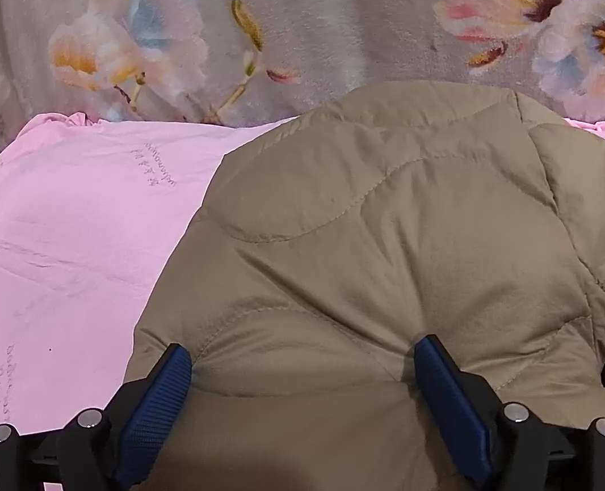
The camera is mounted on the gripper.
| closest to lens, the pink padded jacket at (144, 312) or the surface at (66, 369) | pink padded jacket not found |
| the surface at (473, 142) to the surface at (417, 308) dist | 7.9 centimetres |
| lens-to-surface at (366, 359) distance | 10.9 centimetres |
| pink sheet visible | yes |
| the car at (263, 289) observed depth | not visible |
